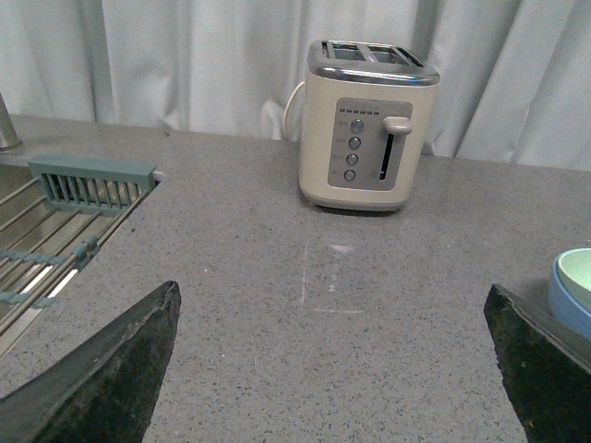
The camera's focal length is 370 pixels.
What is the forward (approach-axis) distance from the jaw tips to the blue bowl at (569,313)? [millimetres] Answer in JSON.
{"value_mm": 153}
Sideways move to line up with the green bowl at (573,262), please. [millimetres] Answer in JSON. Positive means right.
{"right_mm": 272}
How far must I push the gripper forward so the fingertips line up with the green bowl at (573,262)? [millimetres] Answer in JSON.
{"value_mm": 222}
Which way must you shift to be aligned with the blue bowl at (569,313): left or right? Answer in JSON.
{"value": "right"}
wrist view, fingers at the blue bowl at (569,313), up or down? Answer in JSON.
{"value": "down"}
